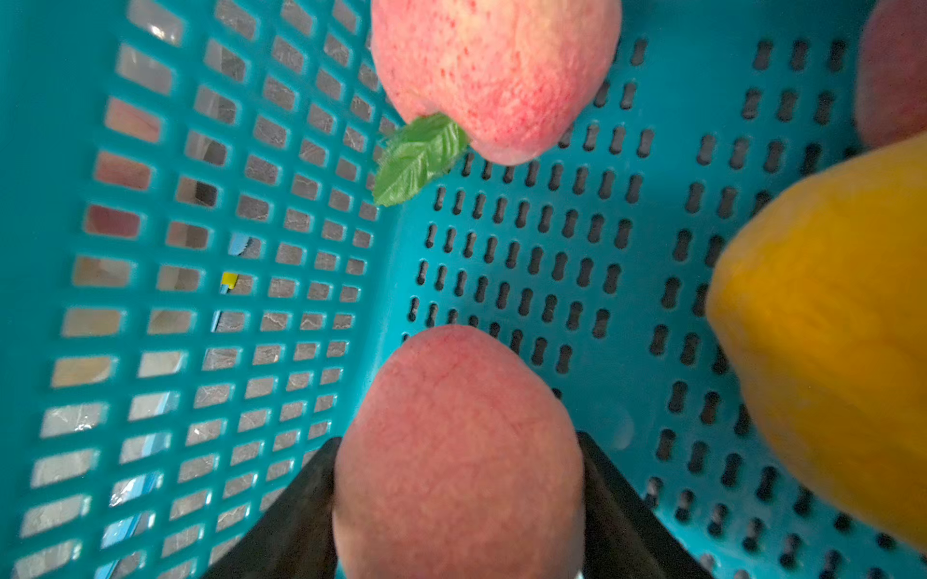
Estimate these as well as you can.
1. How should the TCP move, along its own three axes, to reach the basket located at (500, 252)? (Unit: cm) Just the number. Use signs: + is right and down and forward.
[1.6, -4.0, 5.7]
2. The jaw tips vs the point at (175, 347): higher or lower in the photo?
lower
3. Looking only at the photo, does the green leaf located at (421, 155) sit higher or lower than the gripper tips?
higher
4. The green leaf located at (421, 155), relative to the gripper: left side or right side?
left
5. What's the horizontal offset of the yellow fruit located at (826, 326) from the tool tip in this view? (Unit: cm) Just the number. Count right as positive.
6.4
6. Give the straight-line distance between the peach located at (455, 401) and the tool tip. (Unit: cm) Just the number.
3.2
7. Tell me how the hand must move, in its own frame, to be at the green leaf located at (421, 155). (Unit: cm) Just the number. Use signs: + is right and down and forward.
[-1.4, -7.3, 5.9]
